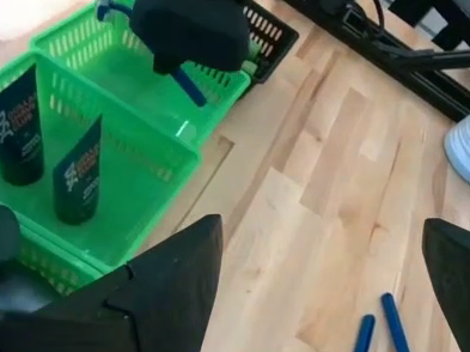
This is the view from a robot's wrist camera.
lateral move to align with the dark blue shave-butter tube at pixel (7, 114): 7.0 inches to the left
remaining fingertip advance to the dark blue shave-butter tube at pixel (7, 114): 5.0 inches
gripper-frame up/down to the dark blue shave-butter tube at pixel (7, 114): 0.2 inches up
